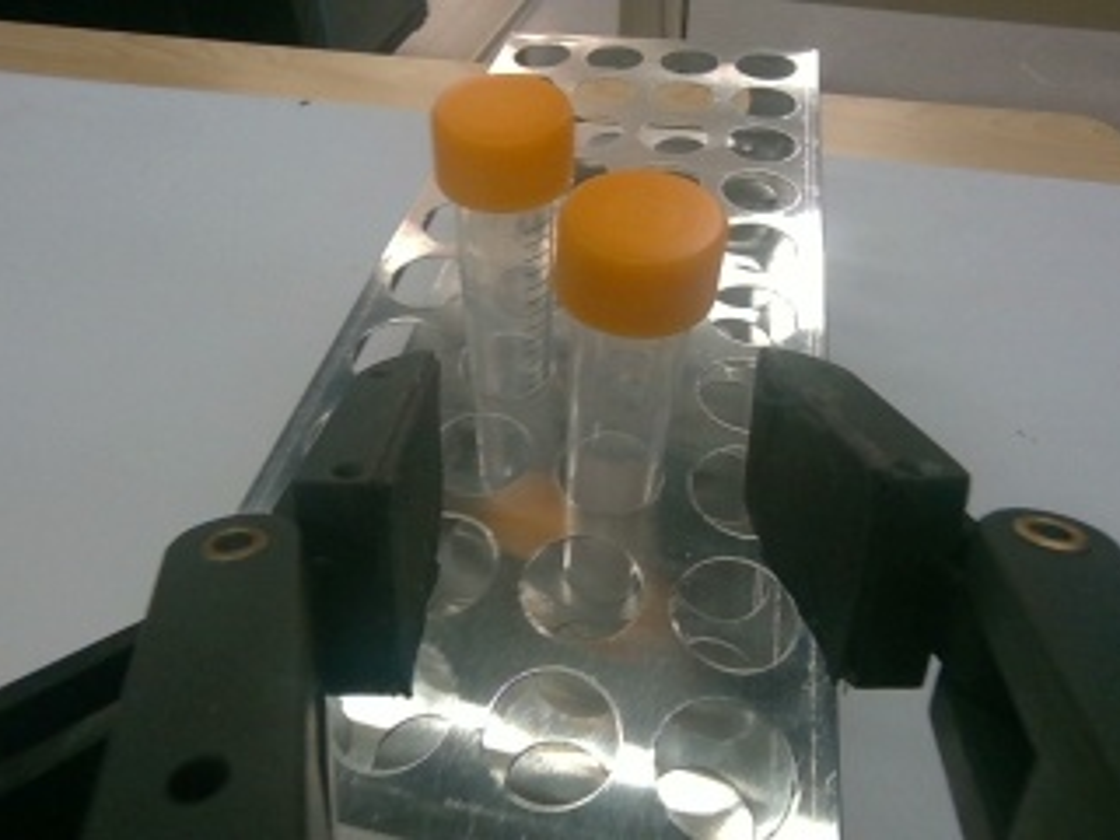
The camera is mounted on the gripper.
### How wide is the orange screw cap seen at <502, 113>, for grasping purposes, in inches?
About 0.8 in.

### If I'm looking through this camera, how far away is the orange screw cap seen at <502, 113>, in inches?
About 4.2 in.

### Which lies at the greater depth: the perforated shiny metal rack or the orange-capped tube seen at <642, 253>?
The perforated shiny metal rack.

